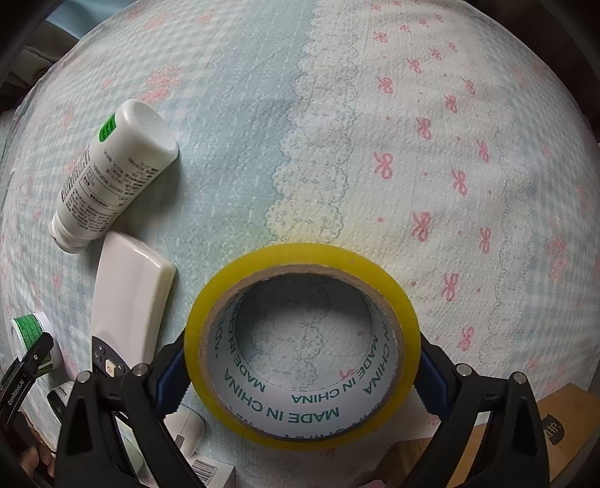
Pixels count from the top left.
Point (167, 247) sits 11.7 cm from the camera.
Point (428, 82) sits 10.7 cm from the camera.
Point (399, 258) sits 11.1 cm from the camera.
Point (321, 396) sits 10.9 cm from the camera.
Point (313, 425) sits 8.6 cm from the camera.
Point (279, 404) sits 10.2 cm from the camera.
